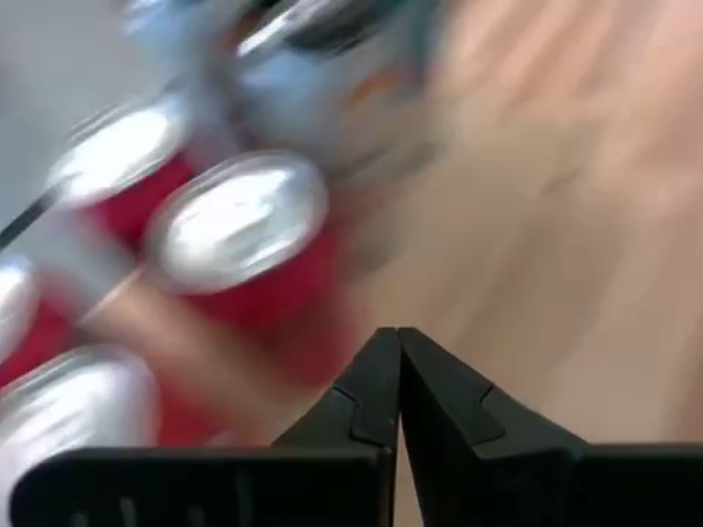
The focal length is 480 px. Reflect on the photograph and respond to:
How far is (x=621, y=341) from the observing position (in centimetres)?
29.0

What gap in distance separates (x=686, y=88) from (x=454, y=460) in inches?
17.05

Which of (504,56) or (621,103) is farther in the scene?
(504,56)

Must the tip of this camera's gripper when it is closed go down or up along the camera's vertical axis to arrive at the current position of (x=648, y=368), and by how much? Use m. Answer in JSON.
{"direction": "down", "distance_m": 0.043}

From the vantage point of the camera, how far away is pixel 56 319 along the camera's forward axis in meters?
0.178

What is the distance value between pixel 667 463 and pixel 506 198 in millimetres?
279

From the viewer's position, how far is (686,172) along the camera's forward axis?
0.338 m

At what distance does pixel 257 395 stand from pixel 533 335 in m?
0.174

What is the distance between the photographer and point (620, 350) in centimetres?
28.7

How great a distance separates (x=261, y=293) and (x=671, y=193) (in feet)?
1.023

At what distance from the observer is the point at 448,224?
295 millimetres

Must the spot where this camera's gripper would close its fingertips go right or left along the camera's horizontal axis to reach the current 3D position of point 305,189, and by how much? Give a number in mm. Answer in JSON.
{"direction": "left", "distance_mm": 28}

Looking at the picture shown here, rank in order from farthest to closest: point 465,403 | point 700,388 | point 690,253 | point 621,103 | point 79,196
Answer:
1. point 621,103
2. point 690,253
3. point 700,388
4. point 79,196
5. point 465,403

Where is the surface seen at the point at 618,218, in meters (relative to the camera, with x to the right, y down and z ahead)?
(0.187, -0.031, 0.329)

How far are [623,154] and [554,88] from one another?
8.3cm

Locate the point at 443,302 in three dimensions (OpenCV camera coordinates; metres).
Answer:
(0.053, 0.022, 0.272)

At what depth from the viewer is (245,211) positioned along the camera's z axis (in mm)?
170

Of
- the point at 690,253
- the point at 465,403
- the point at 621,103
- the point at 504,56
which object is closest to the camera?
the point at 465,403

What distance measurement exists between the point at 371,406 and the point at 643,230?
0.325 metres

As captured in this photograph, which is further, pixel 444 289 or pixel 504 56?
pixel 504 56

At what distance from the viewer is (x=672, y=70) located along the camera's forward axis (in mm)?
383

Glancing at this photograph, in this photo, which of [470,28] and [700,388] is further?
[470,28]

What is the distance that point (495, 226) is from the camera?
11.42 inches

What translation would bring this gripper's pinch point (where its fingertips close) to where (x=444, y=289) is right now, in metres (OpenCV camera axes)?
(0.043, -0.005, 0.167)

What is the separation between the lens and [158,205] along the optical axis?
0.192 meters

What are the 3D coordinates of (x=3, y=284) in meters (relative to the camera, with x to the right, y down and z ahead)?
(-0.129, 0.008, 0.175)

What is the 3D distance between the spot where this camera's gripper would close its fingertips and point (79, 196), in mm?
152
